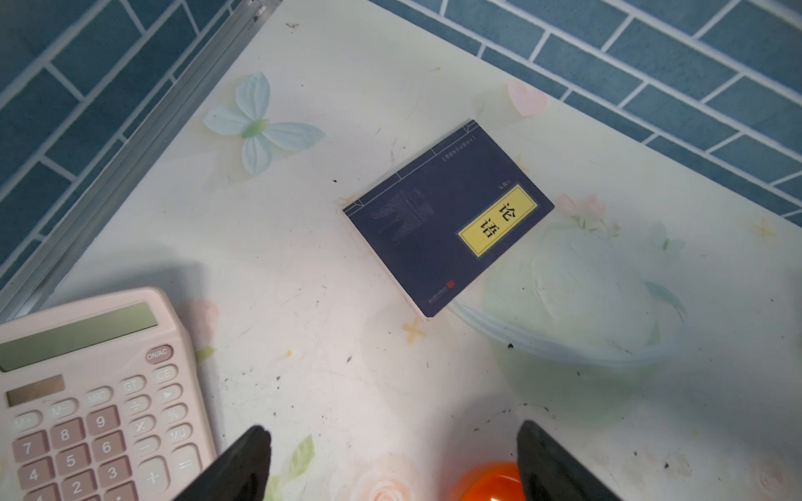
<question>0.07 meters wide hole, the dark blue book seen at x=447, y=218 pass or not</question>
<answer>no</answer>
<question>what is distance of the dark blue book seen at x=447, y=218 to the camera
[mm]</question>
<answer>283</answer>
